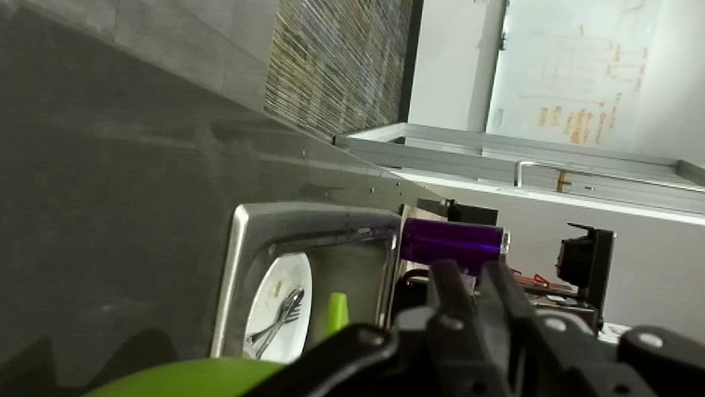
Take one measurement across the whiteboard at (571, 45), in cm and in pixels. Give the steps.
Real span ≈ 118.3 cm
Opposite edges: (506, 34), (650, 59)
Span in the image = √((650 − 506)² + (59 − 34)²) = 146 px
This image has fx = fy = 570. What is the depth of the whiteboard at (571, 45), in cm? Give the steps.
Distance = focal length × real span ÷ span in the image = 570 × 118.3 ÷ 146 = 461.9 cm
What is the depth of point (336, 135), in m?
3.394
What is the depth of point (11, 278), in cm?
16.5
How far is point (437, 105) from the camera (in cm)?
507.4
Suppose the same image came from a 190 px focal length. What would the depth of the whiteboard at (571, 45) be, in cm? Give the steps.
Distance = focal length × real span ÷ span in the image = 190 × 118.3 ÷ 146 = 154.0 cm
